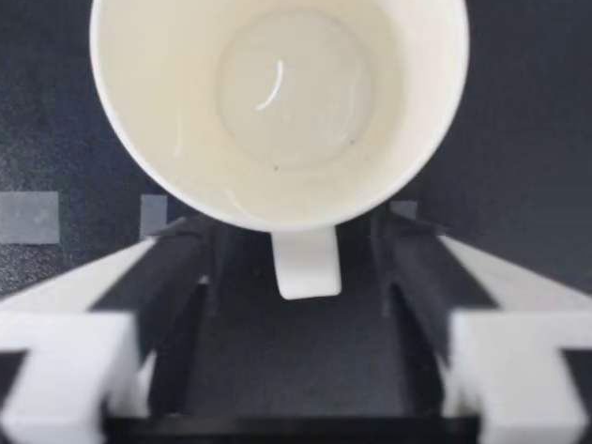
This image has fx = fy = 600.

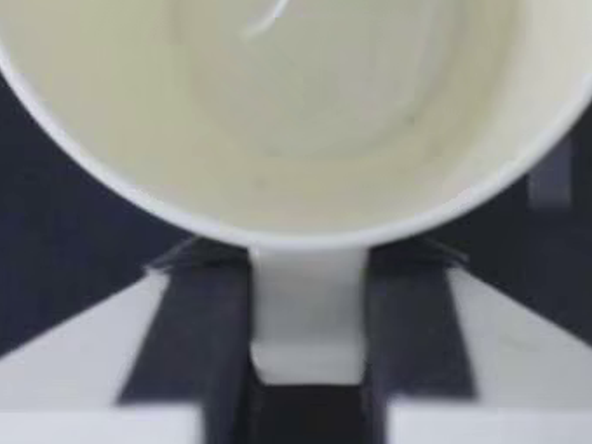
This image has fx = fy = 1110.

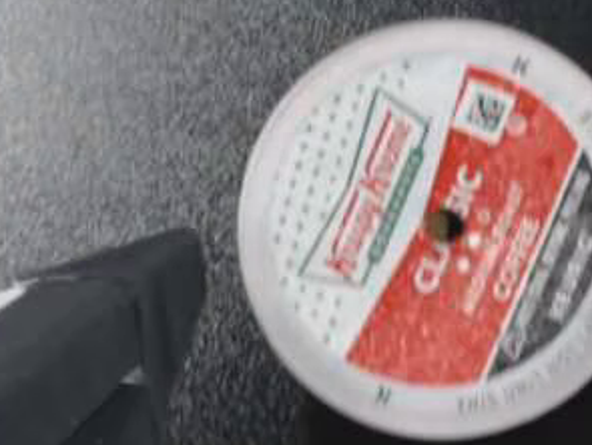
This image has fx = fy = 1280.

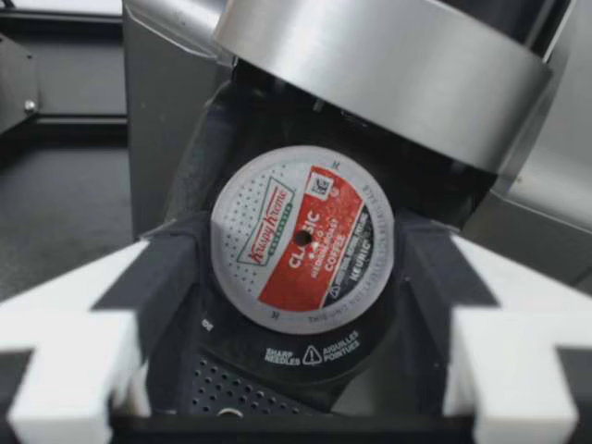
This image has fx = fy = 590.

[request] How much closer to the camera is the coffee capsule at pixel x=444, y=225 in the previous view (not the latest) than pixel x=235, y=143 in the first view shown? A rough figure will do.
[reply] 58 millimeters
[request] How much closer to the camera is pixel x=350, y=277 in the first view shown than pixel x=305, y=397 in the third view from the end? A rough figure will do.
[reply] 39 millimeters
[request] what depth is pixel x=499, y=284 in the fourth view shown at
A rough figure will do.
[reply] 78 millimeters
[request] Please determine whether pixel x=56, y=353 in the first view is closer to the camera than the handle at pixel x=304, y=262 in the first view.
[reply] Yes
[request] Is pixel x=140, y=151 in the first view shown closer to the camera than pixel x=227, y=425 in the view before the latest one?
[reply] Yes
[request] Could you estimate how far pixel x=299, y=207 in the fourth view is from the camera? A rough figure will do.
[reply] 126 millimeters
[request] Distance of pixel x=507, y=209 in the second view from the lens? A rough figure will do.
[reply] 257 millimeters
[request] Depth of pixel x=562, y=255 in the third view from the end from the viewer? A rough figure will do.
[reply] 257 millimeters
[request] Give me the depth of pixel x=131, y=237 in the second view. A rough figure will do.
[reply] 258 millimeters
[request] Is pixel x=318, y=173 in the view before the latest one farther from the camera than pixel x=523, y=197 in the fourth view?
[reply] No
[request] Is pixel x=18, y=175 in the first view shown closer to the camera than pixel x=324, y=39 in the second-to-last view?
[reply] No
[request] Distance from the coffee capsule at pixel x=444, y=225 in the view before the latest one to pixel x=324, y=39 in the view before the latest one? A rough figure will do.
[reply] 44 millimeters
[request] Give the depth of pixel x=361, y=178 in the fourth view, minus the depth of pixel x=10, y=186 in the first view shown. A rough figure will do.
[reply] -93 millimeters
